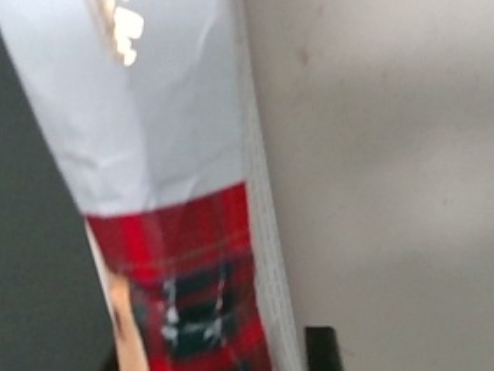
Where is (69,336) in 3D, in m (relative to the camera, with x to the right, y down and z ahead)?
(-0.052, 0.044, 0.205)

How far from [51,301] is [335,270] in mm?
83

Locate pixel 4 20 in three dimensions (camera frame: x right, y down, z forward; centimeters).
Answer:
(-3.2, -2.2, 8.9)

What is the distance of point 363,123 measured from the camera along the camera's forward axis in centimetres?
18.8

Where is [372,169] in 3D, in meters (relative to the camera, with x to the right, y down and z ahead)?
(0.036, -0.005, 0.192)

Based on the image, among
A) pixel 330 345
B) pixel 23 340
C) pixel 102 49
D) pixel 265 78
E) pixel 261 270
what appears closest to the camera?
pixel 102 49

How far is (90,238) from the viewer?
0.20 m

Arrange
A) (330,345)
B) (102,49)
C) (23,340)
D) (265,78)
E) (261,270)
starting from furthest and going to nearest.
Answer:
(23,340)
(265,78)
(330,345)
(261,270)
(102,49)

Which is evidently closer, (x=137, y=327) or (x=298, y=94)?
(x=137, y=327)

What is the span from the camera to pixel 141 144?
9.4cm

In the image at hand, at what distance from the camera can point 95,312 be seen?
7.97 inches

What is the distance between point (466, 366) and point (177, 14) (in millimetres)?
164

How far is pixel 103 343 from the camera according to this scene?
20.5cm

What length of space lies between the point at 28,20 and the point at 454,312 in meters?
0.16

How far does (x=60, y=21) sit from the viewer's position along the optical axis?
8.8 cm

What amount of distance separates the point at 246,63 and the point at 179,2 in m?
0.08

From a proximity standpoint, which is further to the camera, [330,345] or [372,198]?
[372,198]

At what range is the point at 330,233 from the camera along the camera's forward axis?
199 mm

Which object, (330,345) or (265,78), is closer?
(330,345)

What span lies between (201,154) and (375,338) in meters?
0.13

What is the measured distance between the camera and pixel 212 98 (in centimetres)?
9.4

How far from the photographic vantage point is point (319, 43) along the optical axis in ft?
0.59

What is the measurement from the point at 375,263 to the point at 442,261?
2.0 centimetres
